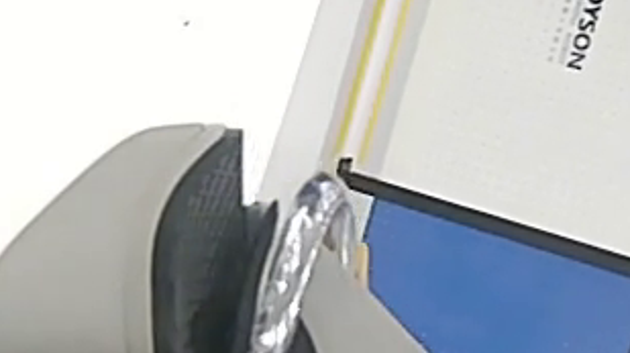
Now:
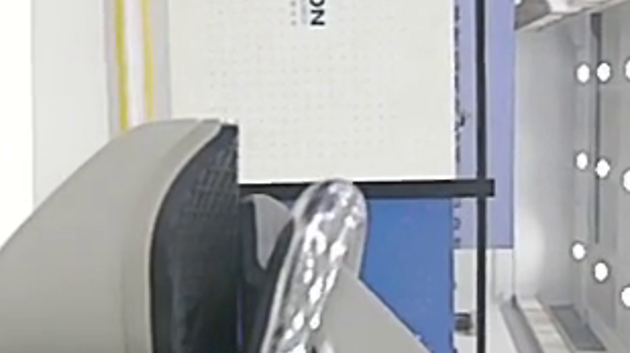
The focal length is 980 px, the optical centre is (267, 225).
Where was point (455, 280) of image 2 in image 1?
out of view
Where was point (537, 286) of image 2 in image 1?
out of view
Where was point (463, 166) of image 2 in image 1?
out of view
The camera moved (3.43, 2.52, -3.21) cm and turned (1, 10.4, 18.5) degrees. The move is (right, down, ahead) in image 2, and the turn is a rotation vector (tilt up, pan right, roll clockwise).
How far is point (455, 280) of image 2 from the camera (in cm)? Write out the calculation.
In image 1: out of view, so can't triangulate
Estimated depth ≈ 339.8 cm
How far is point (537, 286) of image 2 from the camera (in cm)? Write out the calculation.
In image 1: out of view, so can't triangulate
Estimated depth ≈ 1039.2 cm
